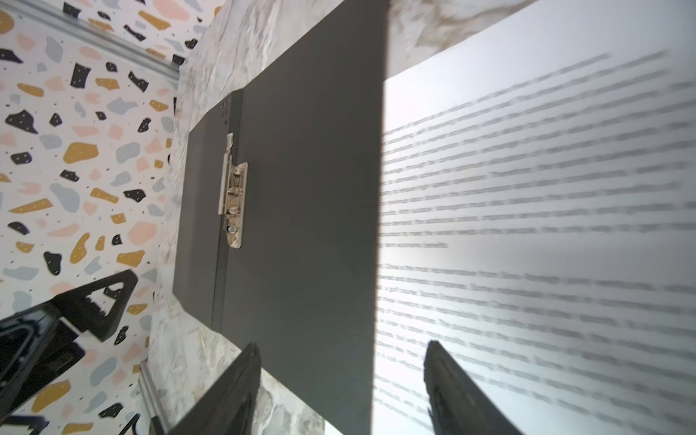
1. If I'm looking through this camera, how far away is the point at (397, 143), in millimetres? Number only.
157
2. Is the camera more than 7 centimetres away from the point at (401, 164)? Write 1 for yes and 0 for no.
1
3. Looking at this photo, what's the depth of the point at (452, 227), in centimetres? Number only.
12.9
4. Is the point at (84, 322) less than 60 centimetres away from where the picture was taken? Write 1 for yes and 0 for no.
1
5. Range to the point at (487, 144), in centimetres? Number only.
12.2
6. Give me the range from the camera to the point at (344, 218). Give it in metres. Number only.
0.181
